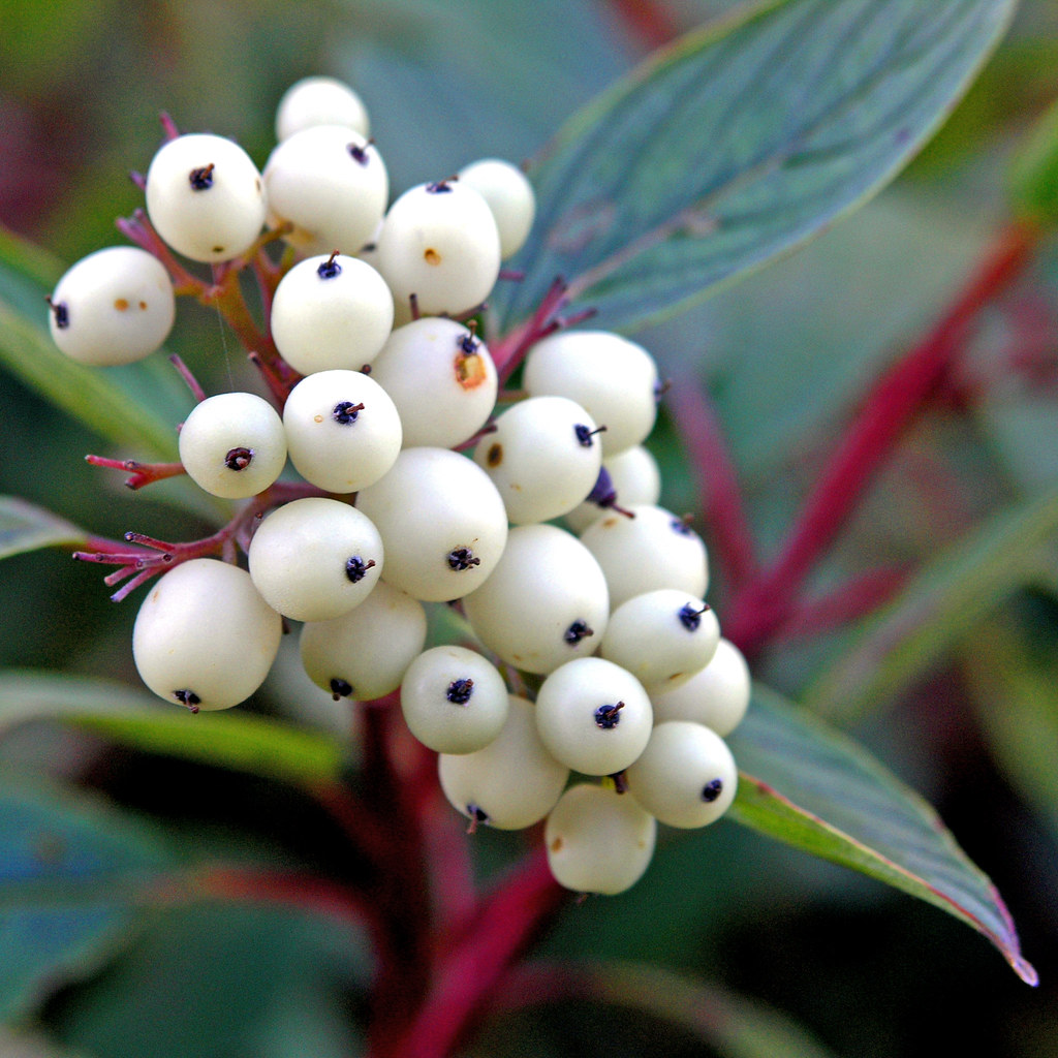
[request] How far from the camera would you say the white berry cluster at pixel (431, 497) is? No need to be exact. Spell it out.
[reply] Eight centimetres
[request] Longest visible extent of the white berry cluster at pixel (431, 497)? No need to be exact. Spell it out.
[reply] Four centimetres
[request] How much is the distance from the white round fruit at pixel (437, 523) to the green leaf at pixel (857, 816)? No need to be exact. Spell it out.
[reply] Three centimetres
[request] how wide the white berry cluster at pixel (431, 497) is? No need to be exact. Spell it out.
[reply] Three centimetres
